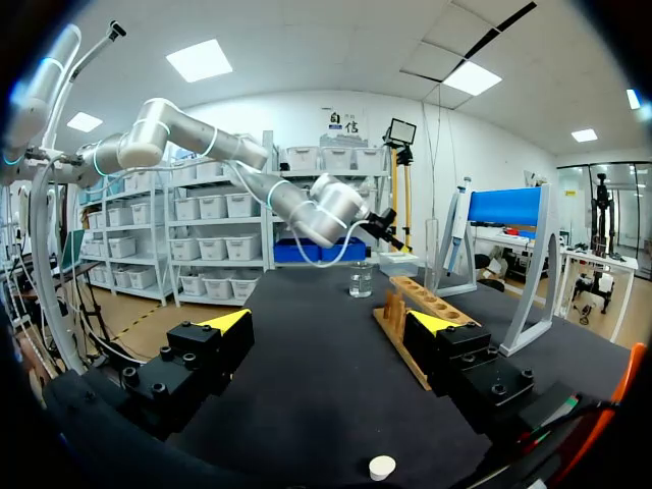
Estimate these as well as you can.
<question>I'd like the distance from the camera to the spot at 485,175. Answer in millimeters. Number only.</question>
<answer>2645</answer>
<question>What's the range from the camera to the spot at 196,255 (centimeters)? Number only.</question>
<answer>200.4</answer>
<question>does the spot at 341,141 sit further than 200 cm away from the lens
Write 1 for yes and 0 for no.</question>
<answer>1</answer>
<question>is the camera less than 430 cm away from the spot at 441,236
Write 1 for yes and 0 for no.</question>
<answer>1</answer>
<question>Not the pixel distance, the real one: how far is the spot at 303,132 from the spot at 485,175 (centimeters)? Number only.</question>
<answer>280.7</answer>
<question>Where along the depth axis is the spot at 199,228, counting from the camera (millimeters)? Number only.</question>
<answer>2363</answer>
